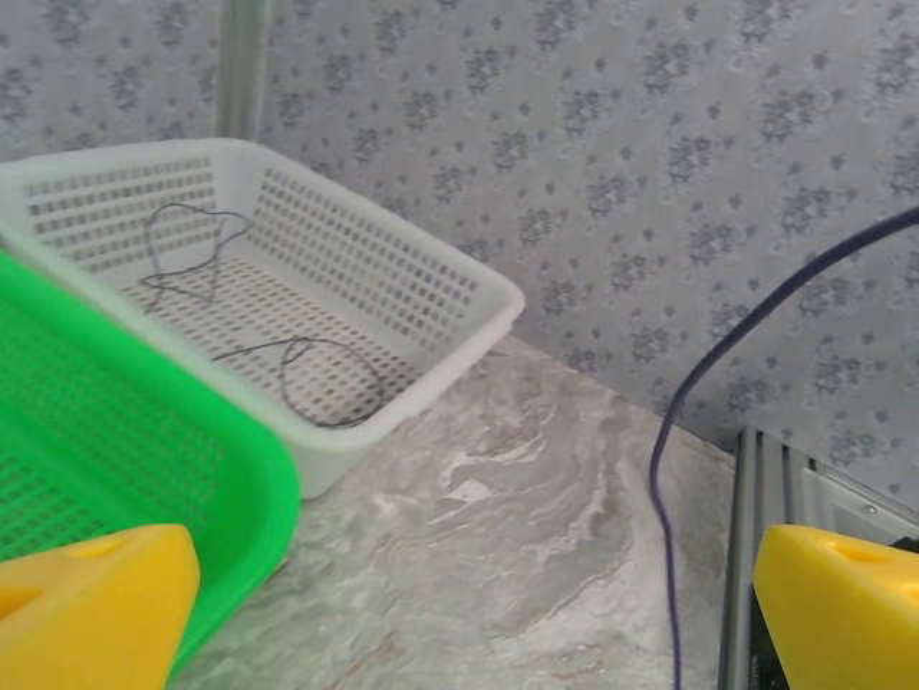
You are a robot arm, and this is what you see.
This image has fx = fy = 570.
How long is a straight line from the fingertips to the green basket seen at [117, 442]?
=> I'd put it at 30.3 centimetres.
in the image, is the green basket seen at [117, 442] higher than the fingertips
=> Yes.
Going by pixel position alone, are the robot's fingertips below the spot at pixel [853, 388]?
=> Yes.
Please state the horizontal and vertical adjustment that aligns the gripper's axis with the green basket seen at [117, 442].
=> Go 20.3 centimetres to the left and 11.5 centimetres down.
